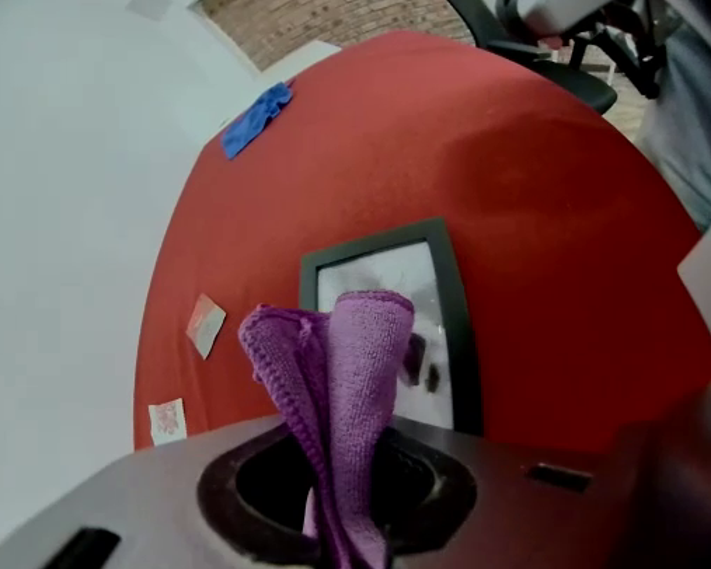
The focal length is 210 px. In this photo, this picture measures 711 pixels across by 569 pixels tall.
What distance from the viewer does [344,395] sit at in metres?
0.076

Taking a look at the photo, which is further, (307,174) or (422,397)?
(307,174)

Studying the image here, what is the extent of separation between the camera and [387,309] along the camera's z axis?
9.0 centimetres

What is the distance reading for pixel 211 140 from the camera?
639 millimetres

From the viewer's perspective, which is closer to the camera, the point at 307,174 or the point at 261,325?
the point at 261,325

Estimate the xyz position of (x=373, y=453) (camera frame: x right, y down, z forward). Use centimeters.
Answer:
(0.9, 6.5, 6.8)

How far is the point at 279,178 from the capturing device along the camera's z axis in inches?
10.73

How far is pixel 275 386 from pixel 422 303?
0.315 ft

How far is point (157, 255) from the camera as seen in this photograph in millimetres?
403

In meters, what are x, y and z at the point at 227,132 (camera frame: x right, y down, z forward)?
(-0.368, -0.473, 0.504)

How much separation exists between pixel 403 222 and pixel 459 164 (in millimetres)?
78

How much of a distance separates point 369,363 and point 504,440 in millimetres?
97

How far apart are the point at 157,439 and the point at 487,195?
49.3cm

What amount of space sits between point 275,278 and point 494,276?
0.603 feet

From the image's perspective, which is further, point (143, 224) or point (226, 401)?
point (143, 224)

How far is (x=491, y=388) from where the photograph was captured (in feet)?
0.339

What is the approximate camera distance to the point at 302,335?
0.298 feet

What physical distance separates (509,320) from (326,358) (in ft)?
0.362

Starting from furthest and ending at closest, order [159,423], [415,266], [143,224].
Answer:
[143,224] > [159,423] > [415,266]

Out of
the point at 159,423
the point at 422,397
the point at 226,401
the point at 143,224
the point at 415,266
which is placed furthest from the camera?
the point at 143,224

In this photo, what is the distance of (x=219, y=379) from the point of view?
0.180 metres

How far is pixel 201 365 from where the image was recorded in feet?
0.651

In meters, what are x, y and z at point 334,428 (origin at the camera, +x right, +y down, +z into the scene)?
(-0.007, 0.056, 0.072)
